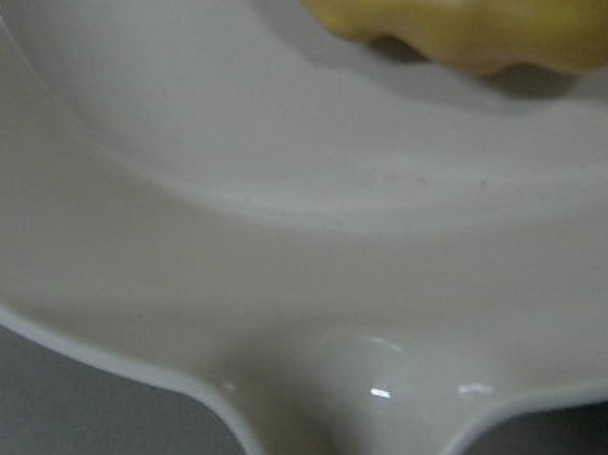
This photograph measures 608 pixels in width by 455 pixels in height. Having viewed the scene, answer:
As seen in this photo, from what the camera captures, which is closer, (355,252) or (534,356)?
(534,356)

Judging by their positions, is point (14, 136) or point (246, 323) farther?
point (14, 136)

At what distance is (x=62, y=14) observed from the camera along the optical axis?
16.6 cm

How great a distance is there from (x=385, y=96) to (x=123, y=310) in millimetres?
70

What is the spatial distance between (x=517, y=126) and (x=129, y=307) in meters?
0.086

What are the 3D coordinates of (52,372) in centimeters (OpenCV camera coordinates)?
(-6.4, 3.7, 18.4)

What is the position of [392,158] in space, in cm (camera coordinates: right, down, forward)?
(1.9, -1.5, 15.8)

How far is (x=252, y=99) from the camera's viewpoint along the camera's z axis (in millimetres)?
161

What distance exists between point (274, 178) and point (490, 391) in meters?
0.066

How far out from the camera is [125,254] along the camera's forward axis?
0.497ft

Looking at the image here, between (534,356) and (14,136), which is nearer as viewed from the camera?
(534,356)

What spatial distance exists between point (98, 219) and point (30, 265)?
19 millimetres

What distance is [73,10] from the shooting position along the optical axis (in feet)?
0.542

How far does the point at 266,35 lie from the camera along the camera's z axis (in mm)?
158

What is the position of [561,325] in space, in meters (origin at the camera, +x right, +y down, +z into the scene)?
(0.046, 0.017, 0.131)

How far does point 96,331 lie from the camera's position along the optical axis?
13.2 centimetres

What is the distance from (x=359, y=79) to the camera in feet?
0.512

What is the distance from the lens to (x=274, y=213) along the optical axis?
162 mm

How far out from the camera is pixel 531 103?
5.91 inches

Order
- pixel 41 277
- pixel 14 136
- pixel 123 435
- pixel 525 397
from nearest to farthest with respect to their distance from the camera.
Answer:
pixel 525 397, pixel 41 277, pixel 14 136, pixel 123 435

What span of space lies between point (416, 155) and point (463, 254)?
0.024m

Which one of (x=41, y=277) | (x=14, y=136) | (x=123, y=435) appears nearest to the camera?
(x=41, y=277)

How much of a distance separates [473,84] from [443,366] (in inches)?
2.32
